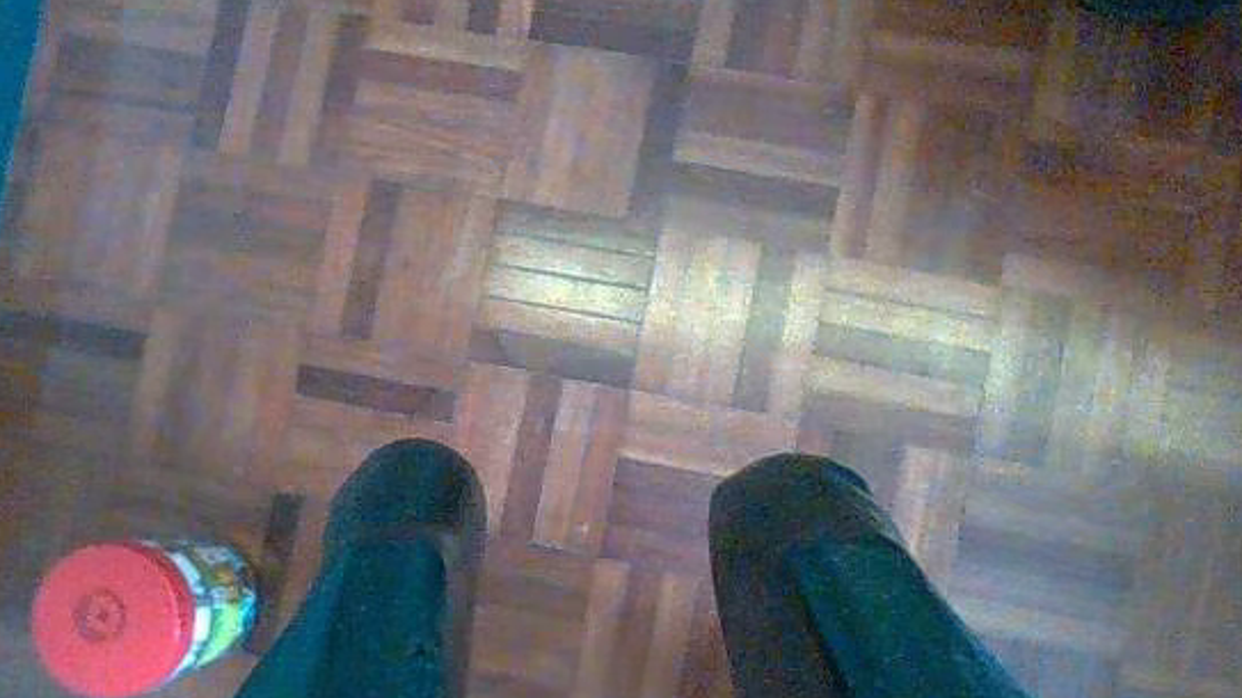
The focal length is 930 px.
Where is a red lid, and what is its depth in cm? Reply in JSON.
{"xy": [138, 614], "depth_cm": 57.3}
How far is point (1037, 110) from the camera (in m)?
0.66
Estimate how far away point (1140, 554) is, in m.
0.64
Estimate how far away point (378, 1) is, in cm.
70.6
